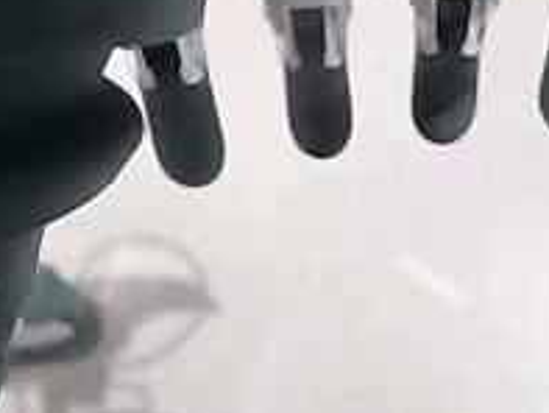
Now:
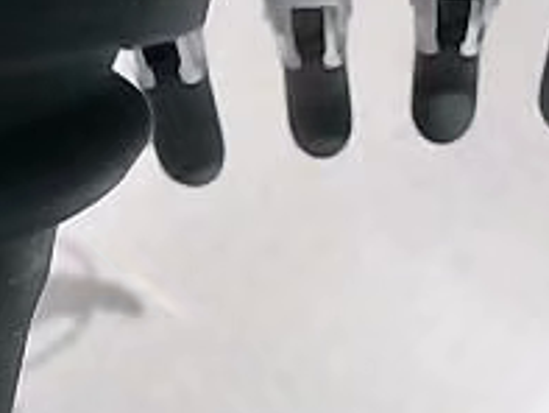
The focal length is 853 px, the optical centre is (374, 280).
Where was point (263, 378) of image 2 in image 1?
[497, 342]
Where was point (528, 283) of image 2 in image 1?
out of view
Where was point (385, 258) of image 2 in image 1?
out of view
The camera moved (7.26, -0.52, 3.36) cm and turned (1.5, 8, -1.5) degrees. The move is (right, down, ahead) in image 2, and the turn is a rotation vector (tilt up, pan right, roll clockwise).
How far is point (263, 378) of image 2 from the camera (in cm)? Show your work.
Match in image 1: (497, 342)
Lens distortion: small
With the camera's turn undone = (497, 342) rotated by (-1.5, -8, 1.5) degrees = (375, 365)
Disparity in x = 375 - 263 = 112 px
Pixels from centre = 375 - 374 = 1 px
Depth = (focal length * move right - pixels from centre * move ahead) / disparity = (853 * 7.26 - 1 * 3.36) / 112 = (6192.78 - 3.36) / 112 = 6189.42 / 112 = 55.3 cm
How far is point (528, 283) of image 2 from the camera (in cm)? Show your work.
Match in image 1: out of view, so can't triangulate
Estimated depth ≈ 54.7 cm
